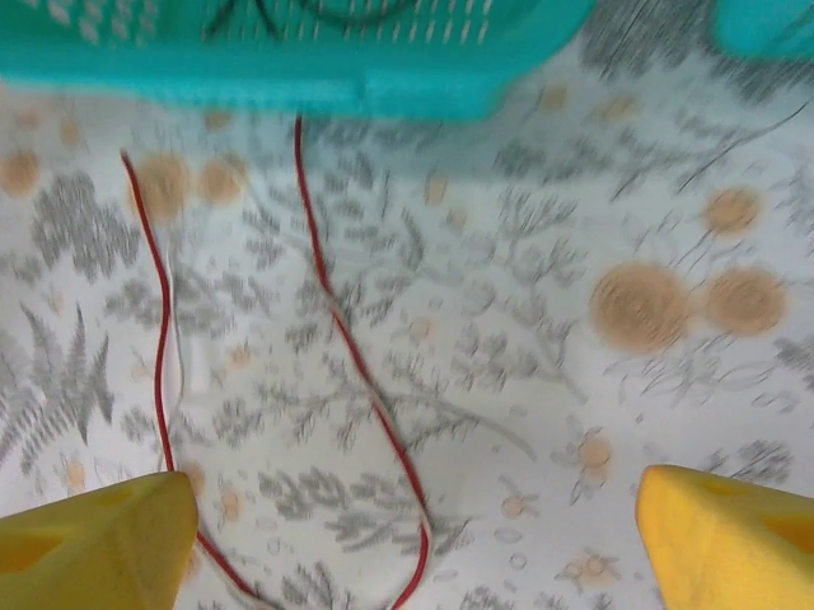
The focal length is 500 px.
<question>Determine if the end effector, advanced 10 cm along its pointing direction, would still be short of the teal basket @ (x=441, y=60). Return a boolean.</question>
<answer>false</answer>
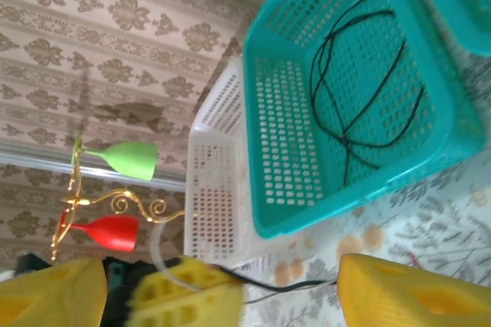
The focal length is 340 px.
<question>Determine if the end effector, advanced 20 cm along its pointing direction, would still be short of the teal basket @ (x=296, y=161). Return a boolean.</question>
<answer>true</answer>
